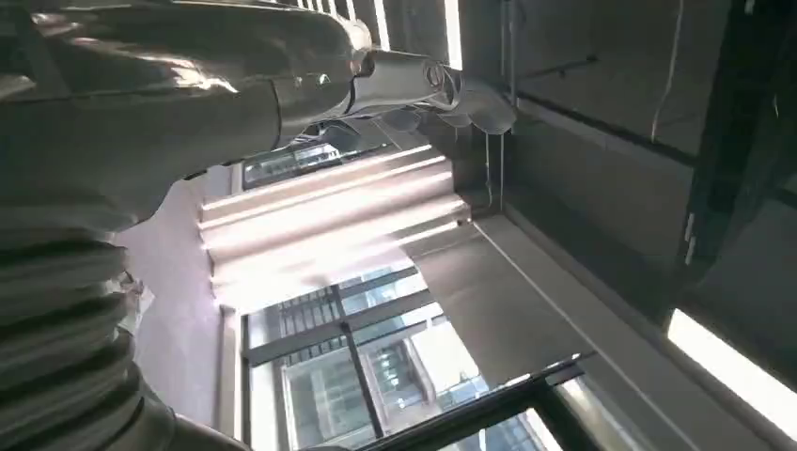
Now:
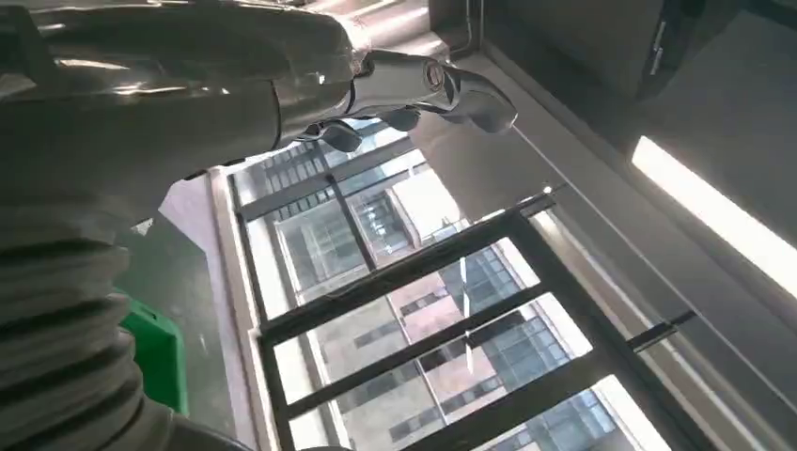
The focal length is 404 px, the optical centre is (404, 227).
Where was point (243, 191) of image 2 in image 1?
[255, 333]
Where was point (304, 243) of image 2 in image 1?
[312, 391]
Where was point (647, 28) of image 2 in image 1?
[663, 202]
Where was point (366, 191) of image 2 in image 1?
[381, 340]
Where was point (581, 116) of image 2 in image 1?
[605, 280]
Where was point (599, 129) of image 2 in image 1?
[625, 294]
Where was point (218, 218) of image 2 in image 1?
[223, 361]
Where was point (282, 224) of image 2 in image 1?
[290, 369]
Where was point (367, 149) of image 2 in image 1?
[387, 299]
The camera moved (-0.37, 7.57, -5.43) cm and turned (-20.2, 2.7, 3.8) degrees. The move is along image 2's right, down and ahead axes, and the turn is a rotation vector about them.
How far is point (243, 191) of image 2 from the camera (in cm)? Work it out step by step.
Same point in image 1: (255, 333)
Lens distortion: small
Corrected for the turn = (255, 333) rotated by (20.2, -2.7, -3.8) degrees = (241, 199)
Disparity in y = 199 - 191 = 8 px, too small to triangulate
Depth ≈ 390.3 cm
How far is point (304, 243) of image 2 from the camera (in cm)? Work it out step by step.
Same point in image 1: (312, 391)
Lens distortion: small
Corrected for the turn = (312, 391) rotated by (20.2, -2.7, -3.8) degrees = (305, 247)
Disparity in y = 247 - 243 = 4 px, too small to triangulate
Depth ≈ 347.3 cm
